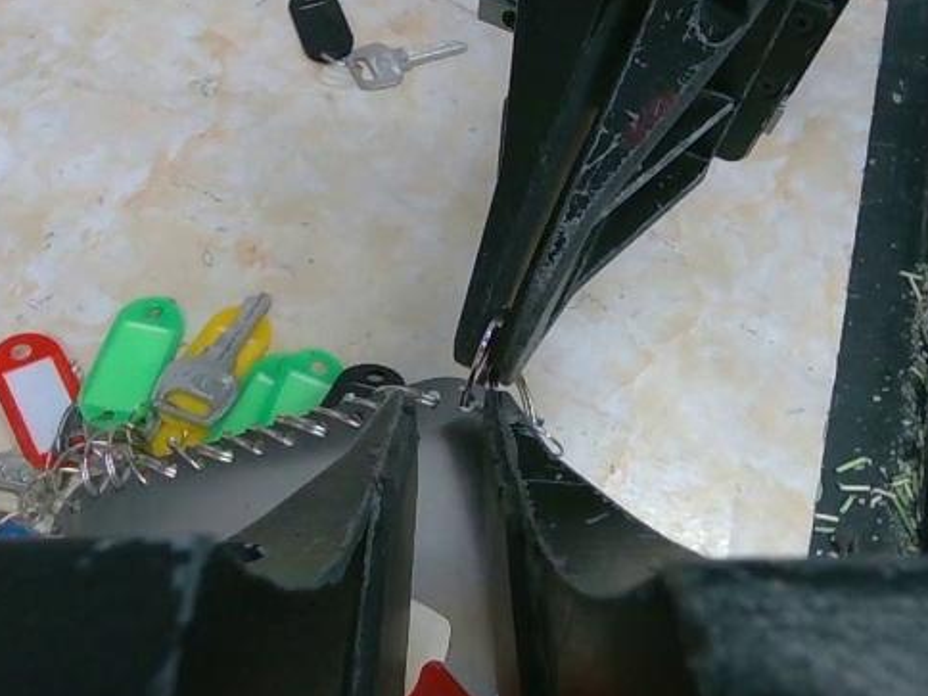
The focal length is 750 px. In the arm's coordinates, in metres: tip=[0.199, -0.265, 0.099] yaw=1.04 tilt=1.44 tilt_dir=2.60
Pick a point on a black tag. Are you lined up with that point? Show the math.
Black tag: at (324, 31)
Where the gripper would land, going straight down: (449, 472)
Offset right in the image ≈ -0.054 m
Offset up in the image ≈ 0.214 m
Image right, in the arm's axes = (cos(yaw), sin(yaw)) = (cos(1.04), sin(1.04)) = (0.506, 0.862)
Image up, in the arm's axes = (-sin(yaw), cos(yaw)) = (-0.862, 0.506)
Move = offset right × image right + offset up × image up = -0.054 × (0.506, 0.862) + 0.214 × (-0.862, 0.506) = (-0.212, 0.062) m
Target = tip + move = (0.199, -0.265) + (-0.212, 0.062) = (-0.013, -0.203) m
Length of the move = √((-0.212)² + 0.062²) = 0.221 m
Lined up (within 0.02 m)? 0.221 ≥ 0.02, so no
